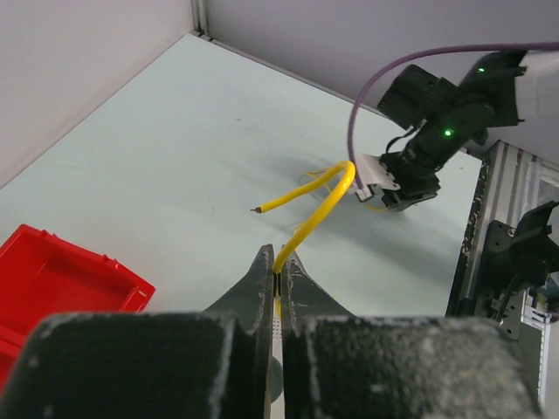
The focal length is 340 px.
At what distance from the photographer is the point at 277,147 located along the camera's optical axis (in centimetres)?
64.1

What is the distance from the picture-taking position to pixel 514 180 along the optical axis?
664 mm

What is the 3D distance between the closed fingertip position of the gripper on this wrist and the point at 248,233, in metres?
0.400

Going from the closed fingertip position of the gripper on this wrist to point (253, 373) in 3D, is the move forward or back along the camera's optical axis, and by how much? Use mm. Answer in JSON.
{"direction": "back", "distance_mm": 97}

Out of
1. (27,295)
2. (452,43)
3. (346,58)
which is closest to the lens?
(27,295)

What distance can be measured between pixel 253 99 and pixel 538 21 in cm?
49.7

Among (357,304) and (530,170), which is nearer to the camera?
(357,304)

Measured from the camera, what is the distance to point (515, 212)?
0.623m

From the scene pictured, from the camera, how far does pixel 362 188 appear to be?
0.459 meters

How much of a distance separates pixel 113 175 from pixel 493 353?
0.625 metres

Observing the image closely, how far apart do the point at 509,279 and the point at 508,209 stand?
6.82 inches

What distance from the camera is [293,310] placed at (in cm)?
8.1

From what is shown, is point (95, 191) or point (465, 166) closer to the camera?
point (95, 191)

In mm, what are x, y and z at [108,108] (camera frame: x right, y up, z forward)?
(-331, 197, 645)

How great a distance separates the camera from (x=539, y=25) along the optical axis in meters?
0.538

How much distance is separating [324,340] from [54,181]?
0.648 m

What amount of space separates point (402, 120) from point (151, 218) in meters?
0.397

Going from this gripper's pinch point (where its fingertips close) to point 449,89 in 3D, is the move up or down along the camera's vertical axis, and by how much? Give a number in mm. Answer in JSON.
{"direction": "up", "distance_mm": 160}

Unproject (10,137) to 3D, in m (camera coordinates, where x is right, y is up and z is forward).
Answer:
(-0.419, 0.115, 0.520)

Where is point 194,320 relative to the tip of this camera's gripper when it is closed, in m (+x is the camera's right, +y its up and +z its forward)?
(-0.007, 0.007, -0.115)

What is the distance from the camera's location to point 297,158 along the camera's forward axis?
24.93 inches

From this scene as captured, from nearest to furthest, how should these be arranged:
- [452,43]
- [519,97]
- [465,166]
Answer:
[519,97], [452,43], [465,166]

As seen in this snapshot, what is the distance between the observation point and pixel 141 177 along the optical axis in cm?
57.7

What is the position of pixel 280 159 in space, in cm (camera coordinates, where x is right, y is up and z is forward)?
(-0.3, 9.7, 62.8)

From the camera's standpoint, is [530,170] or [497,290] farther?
[530,170]

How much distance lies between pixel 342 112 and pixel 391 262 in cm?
33.5

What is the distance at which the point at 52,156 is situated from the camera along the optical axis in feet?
1.899
